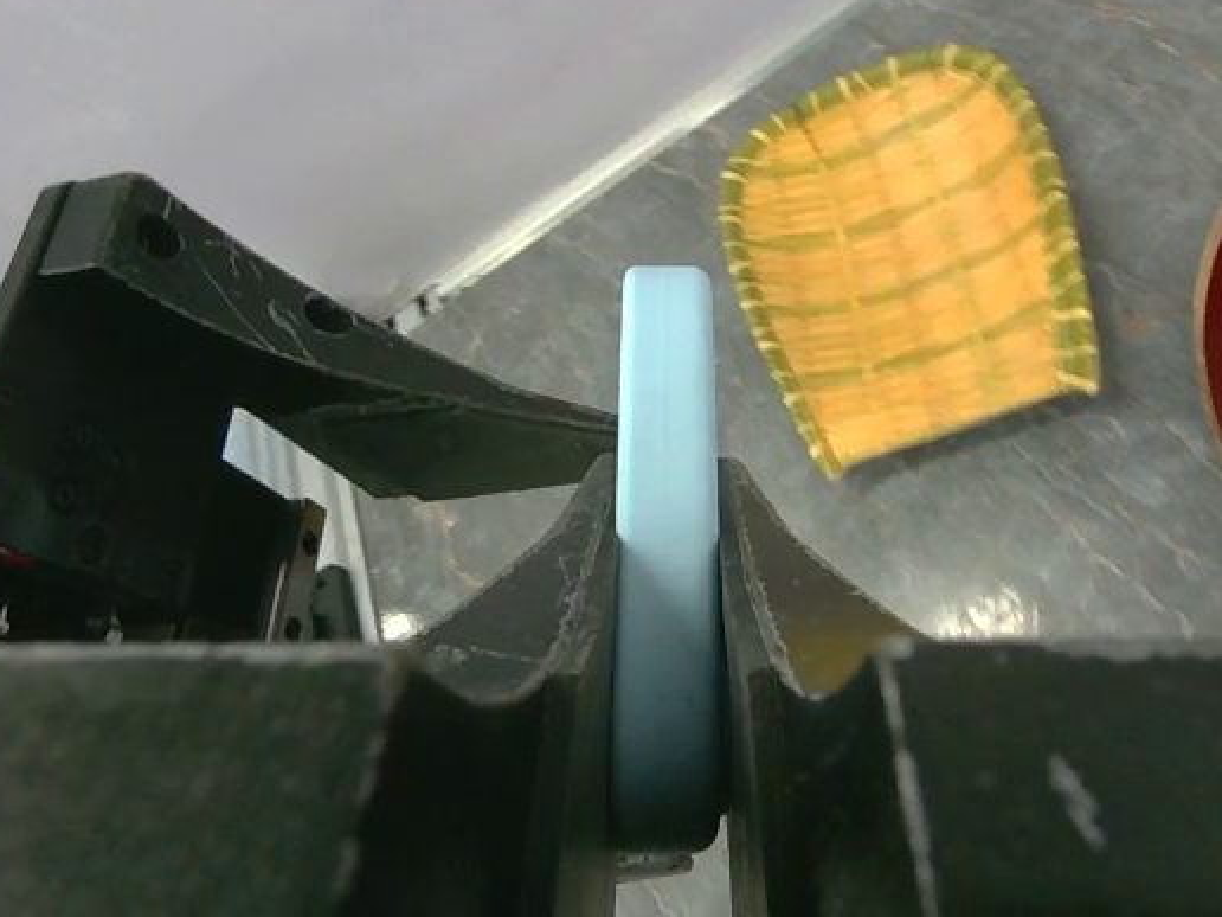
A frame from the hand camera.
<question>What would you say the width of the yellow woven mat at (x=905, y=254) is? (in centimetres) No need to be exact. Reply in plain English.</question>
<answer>Side to side, the width of the yellow woven mat at (x=905, y=254) is about 16cm.</answer>
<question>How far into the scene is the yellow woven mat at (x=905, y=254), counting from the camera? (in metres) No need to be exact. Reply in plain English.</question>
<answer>The yellow woven mat at (x=905, y=254) has a depth from the camera of 0.47m.</answer>
